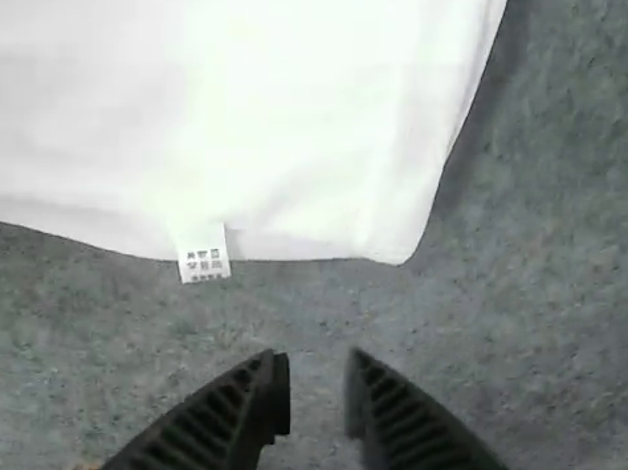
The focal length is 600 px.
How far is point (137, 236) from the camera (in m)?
0.19
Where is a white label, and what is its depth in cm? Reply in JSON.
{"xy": [204, 260], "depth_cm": 19.8}
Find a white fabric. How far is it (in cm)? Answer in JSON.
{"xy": [113, 114], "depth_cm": 17.8}
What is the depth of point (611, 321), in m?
0.20
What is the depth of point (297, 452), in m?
0.23
